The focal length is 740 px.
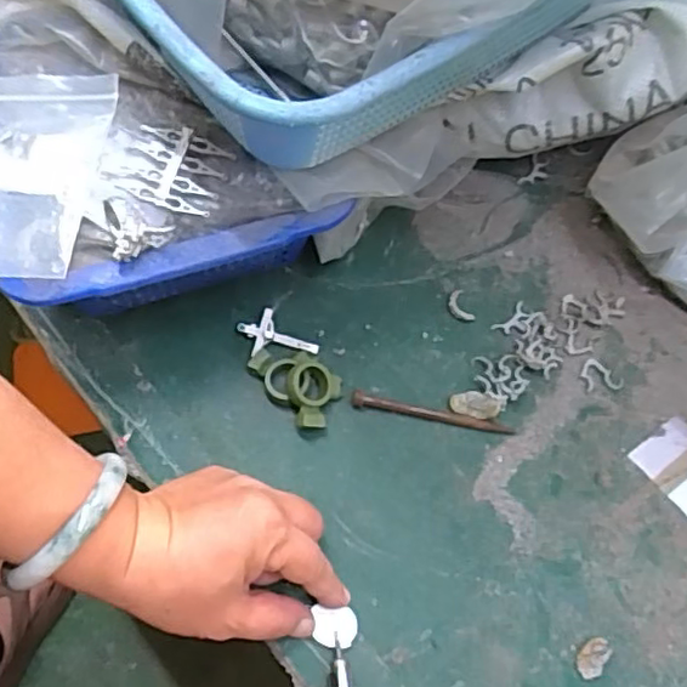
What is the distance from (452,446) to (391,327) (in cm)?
8.3

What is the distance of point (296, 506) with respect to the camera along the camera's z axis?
361mm

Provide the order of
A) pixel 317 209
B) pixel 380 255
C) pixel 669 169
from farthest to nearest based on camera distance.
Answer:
1. pixel 380 255
2. pixel 669 169
3. pixel 317 209

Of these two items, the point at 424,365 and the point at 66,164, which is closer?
the point at 66,164

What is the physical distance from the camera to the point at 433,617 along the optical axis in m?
0.378

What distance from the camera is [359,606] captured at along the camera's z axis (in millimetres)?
379

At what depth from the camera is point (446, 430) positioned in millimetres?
424

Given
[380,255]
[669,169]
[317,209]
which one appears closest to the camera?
[317,209]

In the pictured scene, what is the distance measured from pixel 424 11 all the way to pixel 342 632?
299 millimetres

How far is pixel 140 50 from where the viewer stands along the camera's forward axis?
39.1 centimetres

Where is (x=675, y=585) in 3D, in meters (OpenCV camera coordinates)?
(0.176, 0.128, 0.389)

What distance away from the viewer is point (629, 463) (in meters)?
0.419

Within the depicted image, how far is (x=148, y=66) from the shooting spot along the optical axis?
394mm

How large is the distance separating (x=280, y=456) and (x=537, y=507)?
14.5cm

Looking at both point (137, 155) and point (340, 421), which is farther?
point (340, 421)

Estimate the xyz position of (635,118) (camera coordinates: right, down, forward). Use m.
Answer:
(0.179, -0.138, 0.450)

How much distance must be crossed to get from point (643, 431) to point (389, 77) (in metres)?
0.252

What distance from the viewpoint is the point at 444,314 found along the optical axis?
18.03 inches

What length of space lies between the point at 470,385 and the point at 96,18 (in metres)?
0.290

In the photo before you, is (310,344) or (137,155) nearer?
(137,155)

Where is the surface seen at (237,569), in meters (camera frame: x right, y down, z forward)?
(-0.047, 0.099, 0.322)

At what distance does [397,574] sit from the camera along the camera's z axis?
0.387m

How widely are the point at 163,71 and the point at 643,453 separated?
0.340 m
